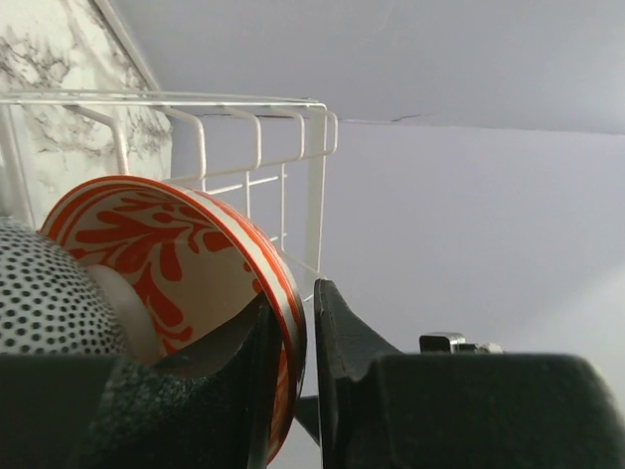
Prompt: Next: depth of the surface at [152, 121] minus depth of the dark dotted bowl at [46, 294]. Answer in centimeters.
Response: 44.6

Prompt: What's the distance from my viewpoint to the surface at [457, 15]? Answer in centimeters.
Response: 43.7

Prompt: is the surface at [35, 339] further away than 5.4 cm from cam
Response: Yes.

Prompt: the surface at [308, 86] further from lens than the surface at [526, 192]
Response: No.

Prompt: What's the camera depth reading for the surface at [253, 288]? Answer in centimeters.
Response: 16.0

